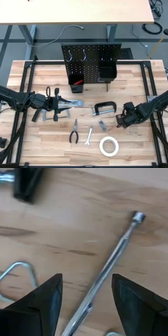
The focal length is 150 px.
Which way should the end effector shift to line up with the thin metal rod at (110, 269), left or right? right
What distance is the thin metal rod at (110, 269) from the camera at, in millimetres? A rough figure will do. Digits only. 133
